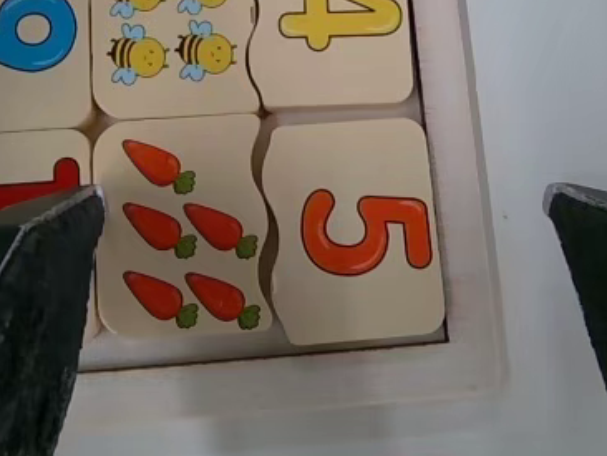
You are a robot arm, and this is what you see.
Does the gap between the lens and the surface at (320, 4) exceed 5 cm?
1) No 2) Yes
2)
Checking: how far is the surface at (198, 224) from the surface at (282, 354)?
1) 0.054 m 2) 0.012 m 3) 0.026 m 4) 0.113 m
3)
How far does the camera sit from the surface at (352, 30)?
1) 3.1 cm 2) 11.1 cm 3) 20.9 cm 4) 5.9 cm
2)
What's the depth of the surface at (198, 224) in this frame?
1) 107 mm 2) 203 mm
1)
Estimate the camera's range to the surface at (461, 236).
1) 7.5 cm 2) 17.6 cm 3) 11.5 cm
3)
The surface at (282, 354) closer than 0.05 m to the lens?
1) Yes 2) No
2)
